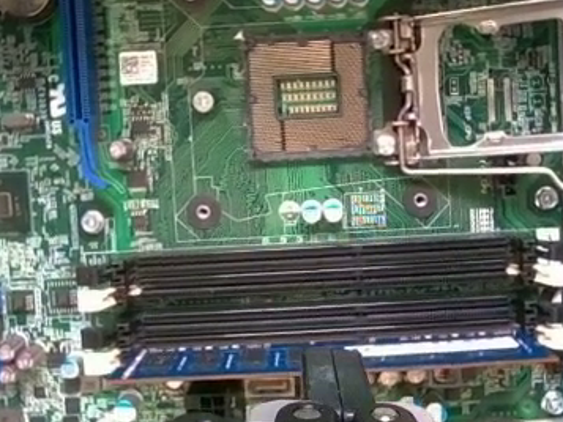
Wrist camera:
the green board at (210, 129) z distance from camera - 0.215 metres
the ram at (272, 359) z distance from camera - 0.200 metres
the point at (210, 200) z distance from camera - 0.218 metres
